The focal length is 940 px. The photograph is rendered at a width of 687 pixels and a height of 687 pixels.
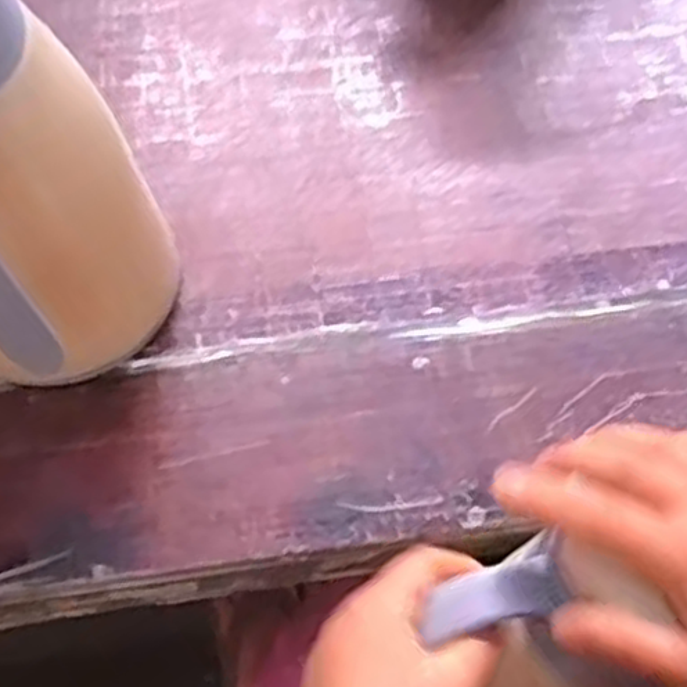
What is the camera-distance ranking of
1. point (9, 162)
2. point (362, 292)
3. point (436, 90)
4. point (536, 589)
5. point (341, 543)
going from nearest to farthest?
1. point (536, 589)
2. point (9, 162)
3. point (341, 543)
4. point (362, 292)
5. point (436, 90)

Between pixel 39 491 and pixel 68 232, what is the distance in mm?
147

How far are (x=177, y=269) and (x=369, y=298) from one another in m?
0.118

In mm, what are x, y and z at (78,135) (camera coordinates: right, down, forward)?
(-130, -102, 496)

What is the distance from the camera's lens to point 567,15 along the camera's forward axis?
0.698 metres

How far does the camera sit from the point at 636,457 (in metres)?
0.375

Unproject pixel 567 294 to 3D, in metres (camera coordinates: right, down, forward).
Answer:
(0.139, -0.031, 0.583)

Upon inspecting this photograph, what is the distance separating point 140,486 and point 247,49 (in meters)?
0.323

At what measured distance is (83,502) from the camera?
1.738ft

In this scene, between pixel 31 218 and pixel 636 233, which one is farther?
pixel 636 233

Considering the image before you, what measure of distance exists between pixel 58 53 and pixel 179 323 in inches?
6.48

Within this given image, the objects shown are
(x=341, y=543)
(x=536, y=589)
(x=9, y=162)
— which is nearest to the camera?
(x=536, y=589)

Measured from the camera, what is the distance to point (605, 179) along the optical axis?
0.630 metres

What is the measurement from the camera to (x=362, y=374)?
0.563 meters

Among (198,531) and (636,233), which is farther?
(636,233)

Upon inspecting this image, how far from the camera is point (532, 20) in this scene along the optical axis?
27.41 inches

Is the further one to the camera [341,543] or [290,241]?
[290,241]

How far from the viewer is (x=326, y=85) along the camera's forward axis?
666mm

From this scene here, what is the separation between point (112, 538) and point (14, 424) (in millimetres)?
91

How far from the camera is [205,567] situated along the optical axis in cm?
50.8

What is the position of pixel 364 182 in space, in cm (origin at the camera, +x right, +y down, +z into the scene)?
(1.5, -10.4, 62.9)

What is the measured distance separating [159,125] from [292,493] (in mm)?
271

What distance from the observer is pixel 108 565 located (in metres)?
0.509
